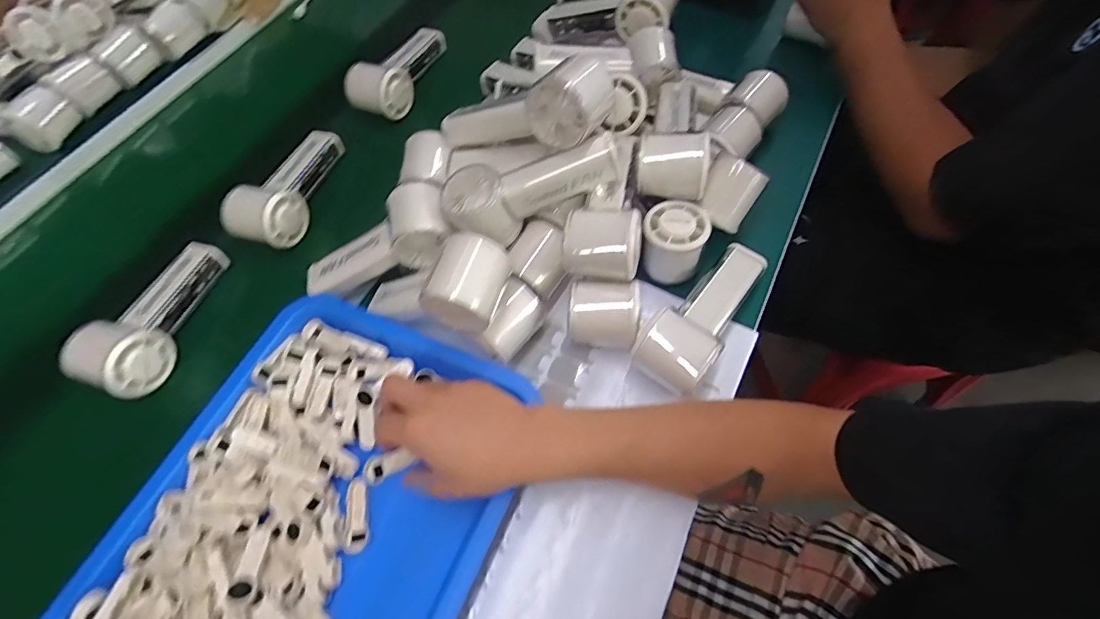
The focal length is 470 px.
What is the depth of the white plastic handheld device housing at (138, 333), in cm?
44.5
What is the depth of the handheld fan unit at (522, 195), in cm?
40.5
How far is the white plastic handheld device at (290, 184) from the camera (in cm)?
51.5
